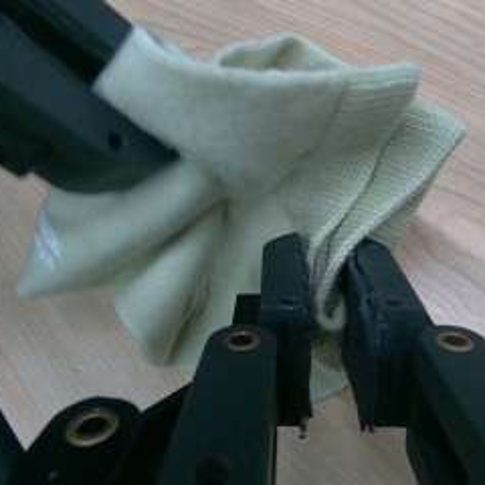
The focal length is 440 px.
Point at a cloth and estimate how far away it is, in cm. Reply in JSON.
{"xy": [308, 136], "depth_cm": 7.7}
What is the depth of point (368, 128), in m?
0.080
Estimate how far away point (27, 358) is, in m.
0.137
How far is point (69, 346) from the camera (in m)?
0.135
